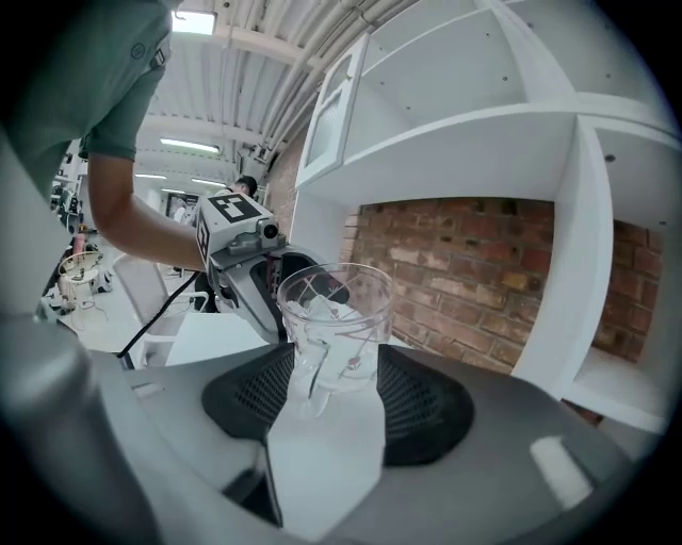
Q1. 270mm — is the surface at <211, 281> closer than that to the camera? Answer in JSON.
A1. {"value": true}

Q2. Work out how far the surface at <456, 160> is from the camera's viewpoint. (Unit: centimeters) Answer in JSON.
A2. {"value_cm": 23}

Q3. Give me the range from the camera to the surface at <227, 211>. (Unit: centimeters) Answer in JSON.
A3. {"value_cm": 16}

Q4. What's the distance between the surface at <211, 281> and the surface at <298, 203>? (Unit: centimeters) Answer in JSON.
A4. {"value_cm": 58}

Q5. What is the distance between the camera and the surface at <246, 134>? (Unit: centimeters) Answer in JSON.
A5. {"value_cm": 246}

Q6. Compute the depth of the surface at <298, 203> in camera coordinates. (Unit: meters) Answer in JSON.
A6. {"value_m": 0.66}

